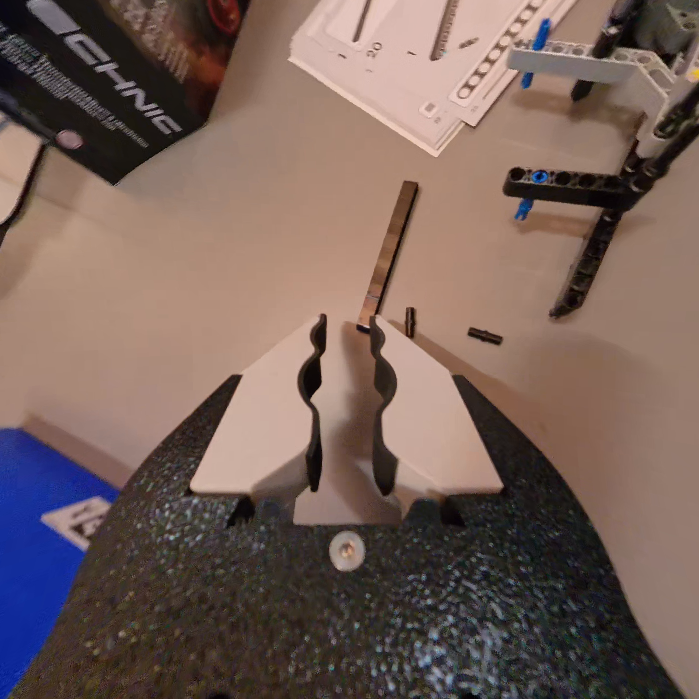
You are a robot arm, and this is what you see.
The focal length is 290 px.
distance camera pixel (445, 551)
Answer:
About 5.0 centimetres from the camera.
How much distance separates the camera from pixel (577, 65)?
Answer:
Depth: 12.3 centimetres.
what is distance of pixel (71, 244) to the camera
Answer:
I'd estimate 23.2 centimetres.
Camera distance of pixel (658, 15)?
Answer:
That's 12.2 centimetres.
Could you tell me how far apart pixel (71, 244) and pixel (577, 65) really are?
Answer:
Looks like 33.6 centimetres.
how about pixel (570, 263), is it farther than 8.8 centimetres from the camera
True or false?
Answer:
True.
